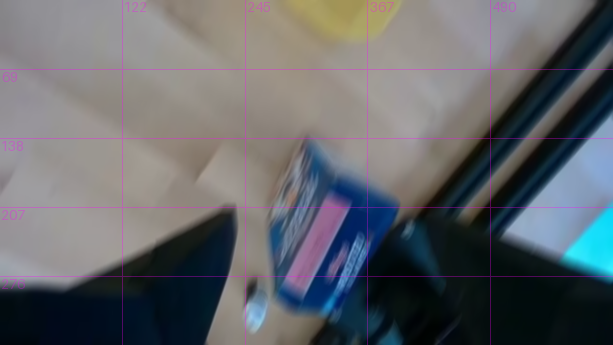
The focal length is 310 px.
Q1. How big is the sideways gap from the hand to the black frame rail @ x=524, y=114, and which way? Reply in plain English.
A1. Approximately 18.4 cm to the right.

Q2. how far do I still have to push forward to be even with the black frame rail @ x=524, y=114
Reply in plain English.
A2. About 18.0 cm along the axis.

